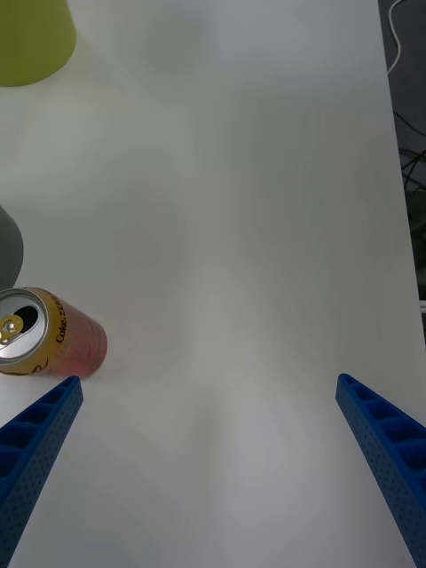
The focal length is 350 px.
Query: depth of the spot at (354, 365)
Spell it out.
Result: Fourteen inches.
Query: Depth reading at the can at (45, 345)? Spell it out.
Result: Nine inches.
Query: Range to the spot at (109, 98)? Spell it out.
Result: Eighteen inches.
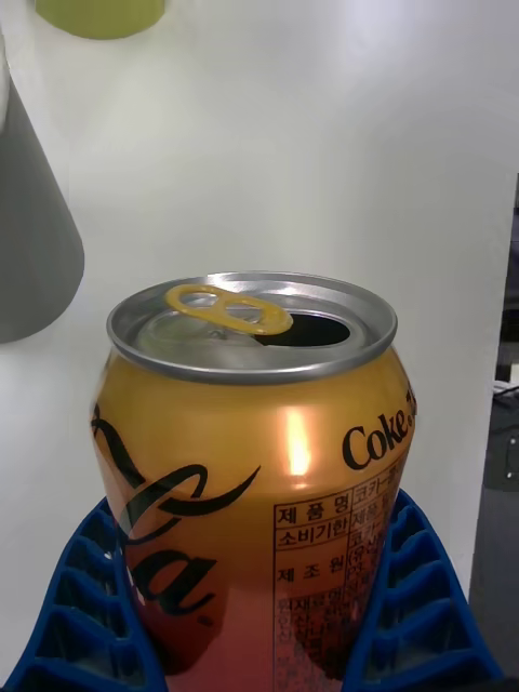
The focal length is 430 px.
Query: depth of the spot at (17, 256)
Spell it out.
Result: Ten inches.
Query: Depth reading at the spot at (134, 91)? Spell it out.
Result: Seventeen inches.
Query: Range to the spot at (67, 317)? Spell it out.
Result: Sixteen inches.
